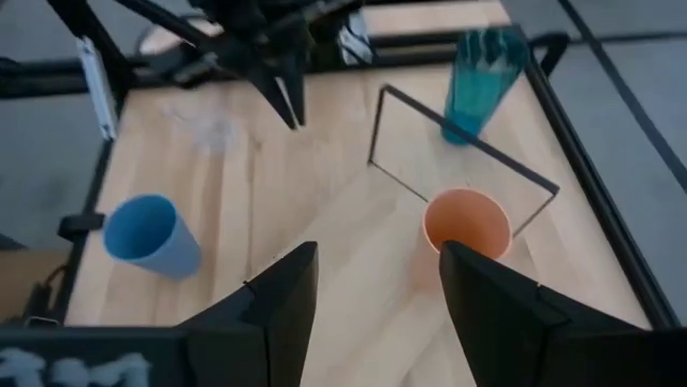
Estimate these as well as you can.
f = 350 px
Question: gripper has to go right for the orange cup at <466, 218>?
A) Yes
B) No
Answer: A)

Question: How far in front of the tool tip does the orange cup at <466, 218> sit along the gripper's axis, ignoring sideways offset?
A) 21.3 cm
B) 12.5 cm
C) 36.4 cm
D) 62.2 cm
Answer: A)

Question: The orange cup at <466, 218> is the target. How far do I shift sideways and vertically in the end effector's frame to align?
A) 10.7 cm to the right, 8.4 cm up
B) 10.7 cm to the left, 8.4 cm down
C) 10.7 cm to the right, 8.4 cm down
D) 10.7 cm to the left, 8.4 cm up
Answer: C)

